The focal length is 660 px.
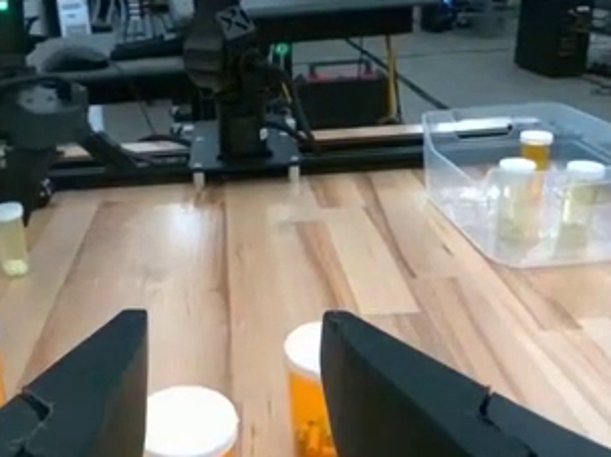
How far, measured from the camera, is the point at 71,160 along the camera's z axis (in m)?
0.756

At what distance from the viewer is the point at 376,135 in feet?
2.646

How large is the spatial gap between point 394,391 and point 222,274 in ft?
1.493

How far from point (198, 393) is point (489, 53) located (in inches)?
195.00

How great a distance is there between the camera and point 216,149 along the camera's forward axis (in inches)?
30.20

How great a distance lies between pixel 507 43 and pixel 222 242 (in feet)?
16.447

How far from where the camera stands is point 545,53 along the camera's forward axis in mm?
4254

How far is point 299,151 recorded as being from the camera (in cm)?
76.3

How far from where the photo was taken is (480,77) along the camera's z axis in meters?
4.179

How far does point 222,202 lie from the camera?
67.6 centimetres

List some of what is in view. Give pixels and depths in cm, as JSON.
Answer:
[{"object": "bottle", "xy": [9, 236], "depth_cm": 52.0}]

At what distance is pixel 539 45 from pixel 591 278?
13.367 feet

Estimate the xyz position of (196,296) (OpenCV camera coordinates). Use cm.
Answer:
(-8.4, 5.2, 49.3)

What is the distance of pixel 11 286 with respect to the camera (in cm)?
51.0

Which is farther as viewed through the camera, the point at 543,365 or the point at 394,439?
the point at 543,365

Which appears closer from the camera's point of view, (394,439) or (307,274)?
(394,439)

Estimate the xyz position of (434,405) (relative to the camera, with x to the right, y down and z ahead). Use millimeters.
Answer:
(14, 19, 76)

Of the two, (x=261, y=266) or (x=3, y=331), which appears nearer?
(x=3, y=331)
